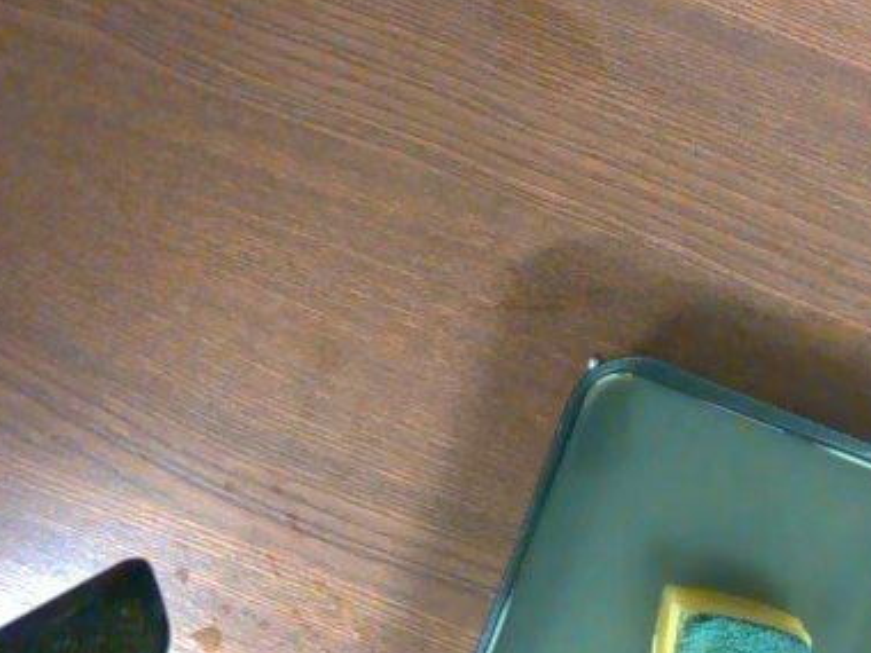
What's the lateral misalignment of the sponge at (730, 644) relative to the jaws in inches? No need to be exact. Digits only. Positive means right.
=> 3
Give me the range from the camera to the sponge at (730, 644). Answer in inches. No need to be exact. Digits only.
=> 11
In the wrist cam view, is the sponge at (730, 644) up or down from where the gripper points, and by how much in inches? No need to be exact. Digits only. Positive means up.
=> -6
